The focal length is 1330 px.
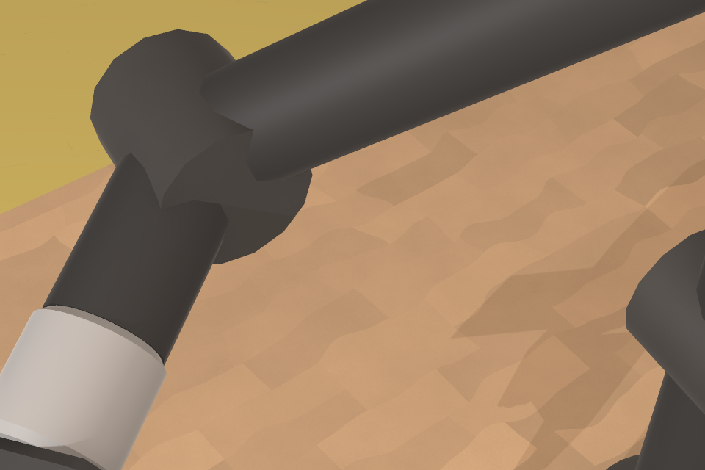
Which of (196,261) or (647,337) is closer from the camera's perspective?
(196,261)

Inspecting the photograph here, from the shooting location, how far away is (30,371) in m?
0.38

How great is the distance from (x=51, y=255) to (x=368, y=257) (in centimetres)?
15.5

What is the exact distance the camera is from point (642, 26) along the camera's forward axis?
1.152 ft

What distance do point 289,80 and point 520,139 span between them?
1.179 ft

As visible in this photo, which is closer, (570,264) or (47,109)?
(570,264)

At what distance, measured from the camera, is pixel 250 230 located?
1.391 ft

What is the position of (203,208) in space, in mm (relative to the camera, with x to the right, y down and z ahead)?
(-45, -8, 405)

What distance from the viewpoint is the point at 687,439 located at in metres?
0.46

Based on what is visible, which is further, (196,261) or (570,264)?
(570,264)

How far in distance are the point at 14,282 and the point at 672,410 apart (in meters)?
0.33

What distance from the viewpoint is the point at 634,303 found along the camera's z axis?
1.463 ft

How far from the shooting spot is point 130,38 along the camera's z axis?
2.05 metres

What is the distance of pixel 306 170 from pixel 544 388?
23.5 centimetres

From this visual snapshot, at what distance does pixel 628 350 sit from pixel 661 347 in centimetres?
18.7

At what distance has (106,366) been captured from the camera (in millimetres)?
378

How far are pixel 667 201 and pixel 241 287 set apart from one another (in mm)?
229

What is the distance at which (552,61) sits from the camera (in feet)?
1.19

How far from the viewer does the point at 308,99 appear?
386 mm

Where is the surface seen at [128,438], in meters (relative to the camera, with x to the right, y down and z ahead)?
(-0.065, 0.059, 0.385)

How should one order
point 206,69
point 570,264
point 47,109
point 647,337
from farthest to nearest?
1. point 47,109
2. point 570,264
3. point 647,337
4. point 206,69

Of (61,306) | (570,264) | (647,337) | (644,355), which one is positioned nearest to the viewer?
(61,306)

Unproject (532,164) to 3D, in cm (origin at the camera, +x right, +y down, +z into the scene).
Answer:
(9.6, -3.8, 71.6)
